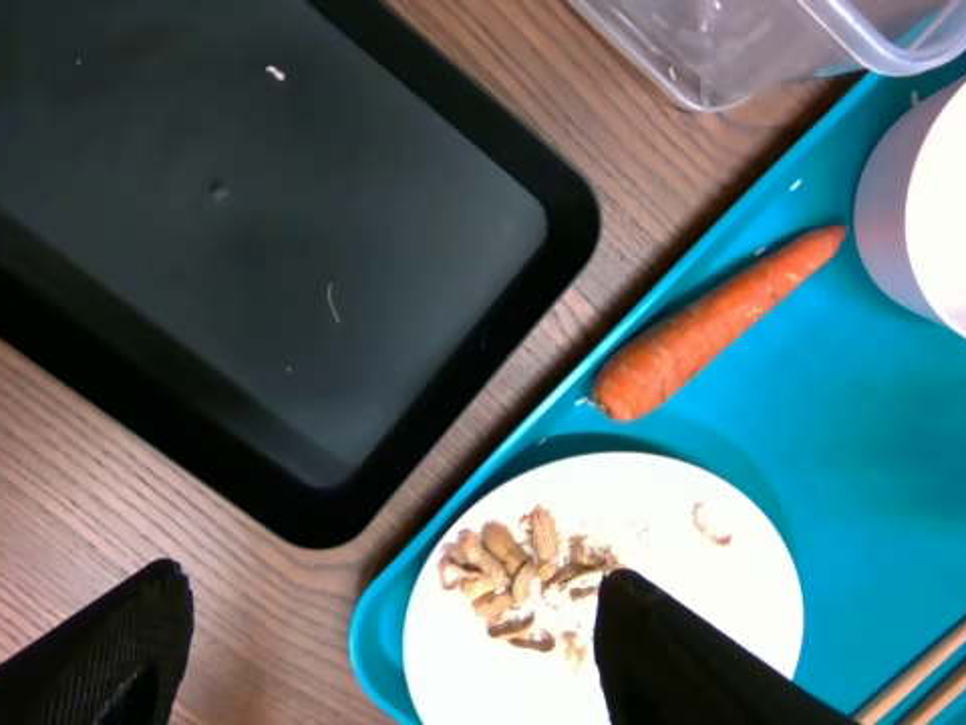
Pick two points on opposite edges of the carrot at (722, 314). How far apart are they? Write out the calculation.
Actual span ≈ 12.9 cm
Edge pixels: (599, 407), (838, 228)
Span in pixels = √((838 − 599)² + (407 − 228)²) = 299 px
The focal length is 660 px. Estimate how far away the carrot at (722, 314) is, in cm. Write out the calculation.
Depth = focal length × actual span ÷ span in pixels = 660 × 12.9 ÷ 299 = 28.5 cm
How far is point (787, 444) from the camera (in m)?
0.31
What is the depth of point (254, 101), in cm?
27.1
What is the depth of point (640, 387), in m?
0.27
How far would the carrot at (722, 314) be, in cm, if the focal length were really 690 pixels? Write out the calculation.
Depth = focal length × actual span ÷ span in pixels = 690 × 12.9 ÷ 299 = 29.8 cm
